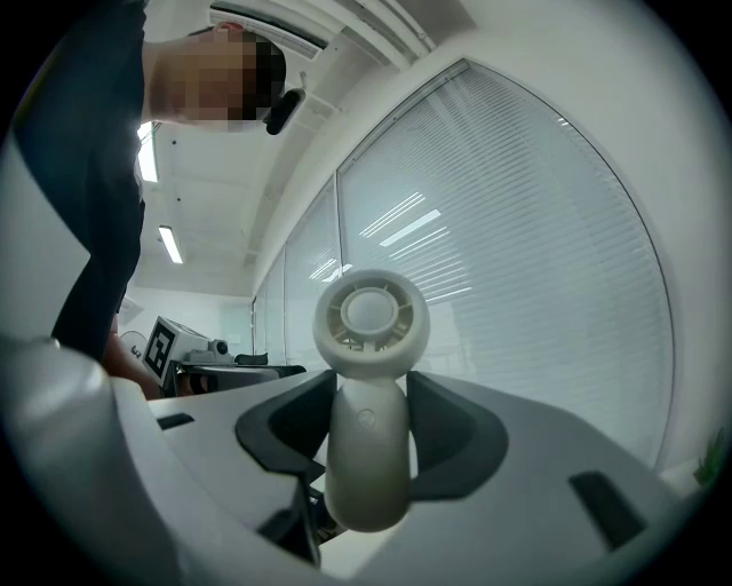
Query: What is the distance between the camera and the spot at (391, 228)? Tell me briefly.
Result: Roughly 0.728m.
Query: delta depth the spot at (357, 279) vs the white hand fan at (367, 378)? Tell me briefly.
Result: That's about 0.020m.
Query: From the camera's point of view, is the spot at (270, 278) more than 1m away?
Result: Yes.
